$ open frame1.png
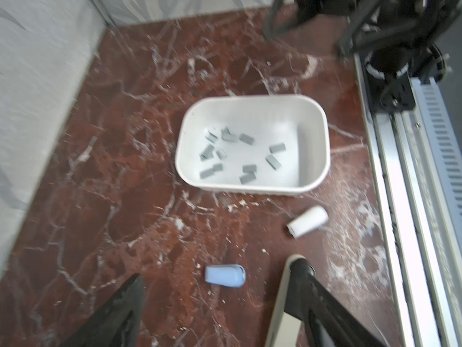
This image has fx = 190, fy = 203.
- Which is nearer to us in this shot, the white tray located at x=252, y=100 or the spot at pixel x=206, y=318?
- The spot at pixel x=206, y=318.
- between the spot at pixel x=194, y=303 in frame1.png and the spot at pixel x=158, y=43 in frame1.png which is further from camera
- The spot at pixel x=158, y=43 in frame1.png.
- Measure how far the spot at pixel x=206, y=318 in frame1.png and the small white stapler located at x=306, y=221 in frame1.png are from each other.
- 8.3 in.
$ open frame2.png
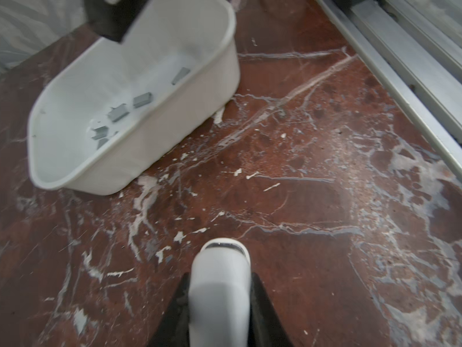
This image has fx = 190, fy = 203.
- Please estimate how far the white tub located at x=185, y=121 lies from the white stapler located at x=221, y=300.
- 6.4 in.
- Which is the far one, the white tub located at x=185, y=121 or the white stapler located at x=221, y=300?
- The white tub.
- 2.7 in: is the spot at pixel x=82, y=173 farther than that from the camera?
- Yep.
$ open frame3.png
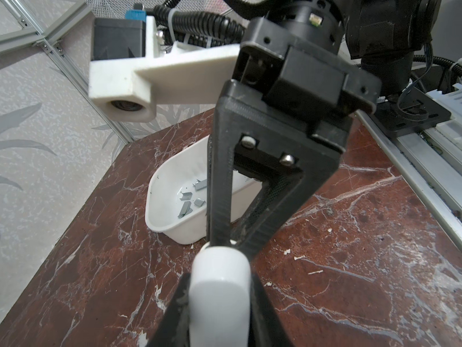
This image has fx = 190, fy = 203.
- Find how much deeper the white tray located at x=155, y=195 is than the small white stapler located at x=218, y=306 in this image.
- 10.5 in.
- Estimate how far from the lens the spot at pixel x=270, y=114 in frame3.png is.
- 3.8 in.
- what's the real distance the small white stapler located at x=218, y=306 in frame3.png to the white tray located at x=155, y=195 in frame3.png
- 11.7 in.
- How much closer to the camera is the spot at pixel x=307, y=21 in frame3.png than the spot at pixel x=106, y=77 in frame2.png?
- 5.8 in.
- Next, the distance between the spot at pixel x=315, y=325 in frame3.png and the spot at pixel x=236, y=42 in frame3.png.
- 8.9 in.
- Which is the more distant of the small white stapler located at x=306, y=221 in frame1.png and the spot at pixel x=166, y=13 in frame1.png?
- The spot at pixel x=166, y=13 in frame1.png.
